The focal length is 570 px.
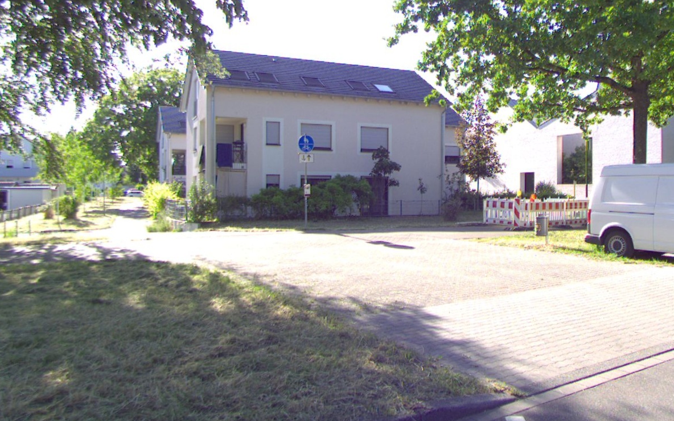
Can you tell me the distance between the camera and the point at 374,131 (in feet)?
111

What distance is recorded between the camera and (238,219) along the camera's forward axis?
2864 centimetres

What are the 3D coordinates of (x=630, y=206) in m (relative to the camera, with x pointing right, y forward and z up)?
(6.48, 11.96, 0.08)

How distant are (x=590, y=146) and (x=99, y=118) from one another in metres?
55.6

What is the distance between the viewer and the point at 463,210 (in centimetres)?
3370

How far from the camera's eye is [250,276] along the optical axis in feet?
31.3

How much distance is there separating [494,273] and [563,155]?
145 ft

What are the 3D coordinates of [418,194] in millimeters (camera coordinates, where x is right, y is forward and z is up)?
(5094, 34893, 958)

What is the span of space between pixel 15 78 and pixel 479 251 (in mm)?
16236

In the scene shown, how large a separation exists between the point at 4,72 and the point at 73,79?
410 centimetres

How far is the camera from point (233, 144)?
33.6 m

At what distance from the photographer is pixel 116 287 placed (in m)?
7.78

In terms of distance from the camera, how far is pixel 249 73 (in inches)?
1269

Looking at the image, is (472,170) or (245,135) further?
(472,170)

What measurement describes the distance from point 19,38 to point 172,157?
41401 millimetres

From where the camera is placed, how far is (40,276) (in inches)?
347

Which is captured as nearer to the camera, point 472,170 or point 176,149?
point 472,170

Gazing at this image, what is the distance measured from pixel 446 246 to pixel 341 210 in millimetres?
15364

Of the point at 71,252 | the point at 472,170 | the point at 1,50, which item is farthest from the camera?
the point at 472,170

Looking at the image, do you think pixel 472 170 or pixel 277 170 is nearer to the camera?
pixel 277 170

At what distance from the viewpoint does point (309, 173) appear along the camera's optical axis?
32.4m

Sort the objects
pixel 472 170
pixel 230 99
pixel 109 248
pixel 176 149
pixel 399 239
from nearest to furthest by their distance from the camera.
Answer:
pixel 109 248 → pixel 399 239 → pixel 230 99 → pixel 472 170 → pixel 176 149

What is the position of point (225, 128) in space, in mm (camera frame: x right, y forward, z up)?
(-6404, 33477, 4588)
